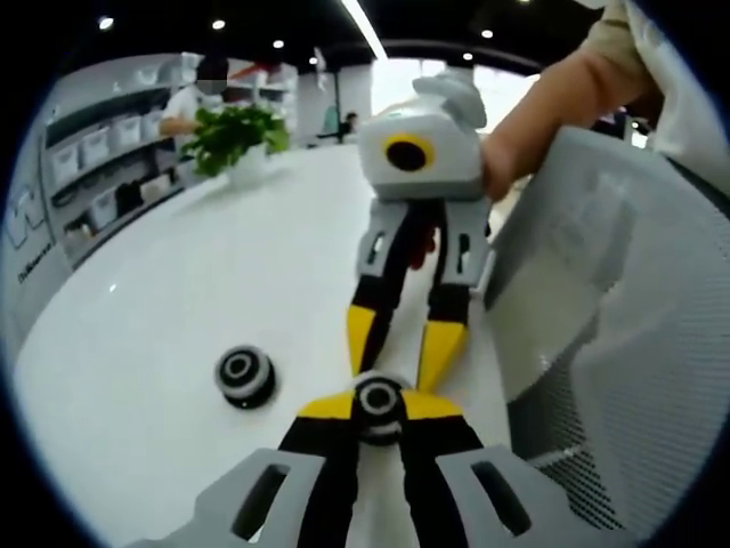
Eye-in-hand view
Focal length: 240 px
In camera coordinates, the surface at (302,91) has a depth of 134.1 inches.
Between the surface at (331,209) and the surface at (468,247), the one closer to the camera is the surface at (468,247).
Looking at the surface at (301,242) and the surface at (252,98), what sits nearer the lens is the surface at (301,242).
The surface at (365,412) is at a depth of 4.6 inches.
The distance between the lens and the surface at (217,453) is 3.9 inches.
